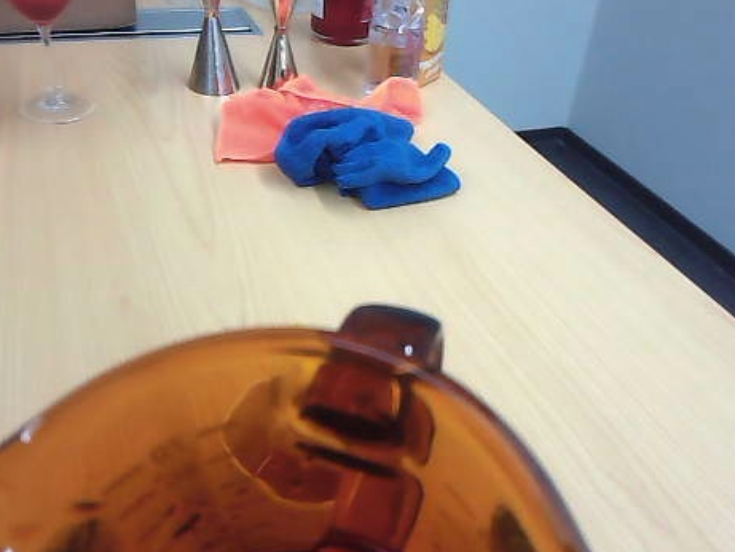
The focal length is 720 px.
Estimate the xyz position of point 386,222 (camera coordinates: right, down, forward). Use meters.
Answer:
(0.017, -0.048, 0.652)

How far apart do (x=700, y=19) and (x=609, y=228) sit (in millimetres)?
1565

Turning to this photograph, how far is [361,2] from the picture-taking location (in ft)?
3.199

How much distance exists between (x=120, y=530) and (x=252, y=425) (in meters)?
0.018

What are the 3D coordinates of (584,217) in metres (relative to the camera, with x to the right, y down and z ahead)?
(0.208, -0.056, 0.693)

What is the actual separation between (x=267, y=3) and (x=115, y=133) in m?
0.483

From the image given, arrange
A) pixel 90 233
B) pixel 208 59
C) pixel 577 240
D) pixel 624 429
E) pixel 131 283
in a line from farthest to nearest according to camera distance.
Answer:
pixel 208 59 → pixel 577 240 → pixel 90 233 → pixel 131 283 → pixel 624 429

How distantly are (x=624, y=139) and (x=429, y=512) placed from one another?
2.400m

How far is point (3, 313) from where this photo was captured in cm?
51.1

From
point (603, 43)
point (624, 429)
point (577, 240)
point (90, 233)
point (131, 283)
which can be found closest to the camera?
point (624, 429)

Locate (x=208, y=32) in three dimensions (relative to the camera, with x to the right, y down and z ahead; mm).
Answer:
(-180, -275, 812)

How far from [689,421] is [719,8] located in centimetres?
174.6

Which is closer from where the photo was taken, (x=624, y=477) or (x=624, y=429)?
(x=624, y=477)

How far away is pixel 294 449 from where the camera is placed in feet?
0.275

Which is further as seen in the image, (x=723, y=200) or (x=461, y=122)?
(x=723, y=200)

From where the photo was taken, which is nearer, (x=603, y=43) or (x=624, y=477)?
(x=624, y=477)

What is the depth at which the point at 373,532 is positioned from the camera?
9.0 cm

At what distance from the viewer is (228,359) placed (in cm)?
7.8

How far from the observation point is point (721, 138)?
1935mm

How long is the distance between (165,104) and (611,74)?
186.4 cm

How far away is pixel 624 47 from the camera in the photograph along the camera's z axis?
7.318ft

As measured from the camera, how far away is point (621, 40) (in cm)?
224.2

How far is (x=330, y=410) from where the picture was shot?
0.081 m
